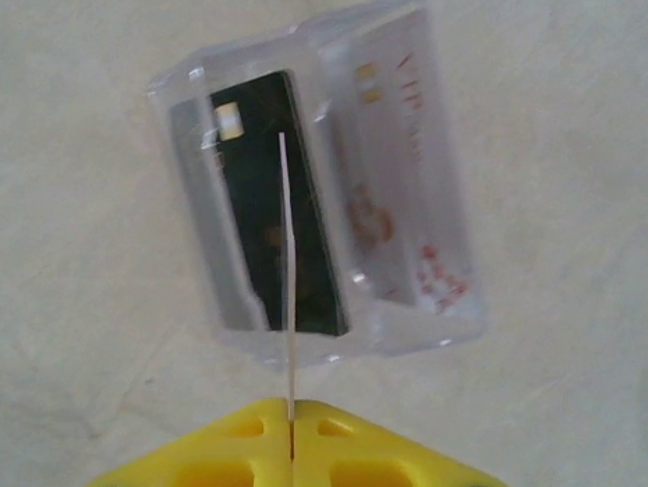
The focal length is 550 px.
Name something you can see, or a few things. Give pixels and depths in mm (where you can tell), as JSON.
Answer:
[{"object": "white card", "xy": [403, 183]}, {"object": "dark card", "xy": [252, 210], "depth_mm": 170}, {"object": "clear box", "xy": [190, 183]}]

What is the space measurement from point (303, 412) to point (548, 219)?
7.37 inches

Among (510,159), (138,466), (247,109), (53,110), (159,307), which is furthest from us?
(510,159)

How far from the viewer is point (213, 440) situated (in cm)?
7.6

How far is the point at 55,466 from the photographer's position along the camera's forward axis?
0.21m

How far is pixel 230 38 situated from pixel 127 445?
0.17m

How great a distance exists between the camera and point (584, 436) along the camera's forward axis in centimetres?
26.3

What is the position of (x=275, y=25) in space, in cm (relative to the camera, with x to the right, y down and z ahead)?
(-1.9, -8.2, 20.3)

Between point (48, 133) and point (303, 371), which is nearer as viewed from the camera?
point (48, 133)

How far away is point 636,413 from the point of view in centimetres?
26.7

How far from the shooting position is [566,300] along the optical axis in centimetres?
24.9

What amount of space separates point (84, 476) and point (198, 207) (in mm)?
118

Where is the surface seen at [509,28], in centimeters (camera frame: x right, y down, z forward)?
(7.4, -8.6, 22.2)

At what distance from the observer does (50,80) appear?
0.19 m

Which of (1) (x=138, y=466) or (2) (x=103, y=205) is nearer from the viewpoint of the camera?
(1) (x=138, y=466)

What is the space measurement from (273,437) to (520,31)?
0.20 meters

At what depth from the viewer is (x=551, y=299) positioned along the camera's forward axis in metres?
0.25

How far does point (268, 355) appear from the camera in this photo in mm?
224
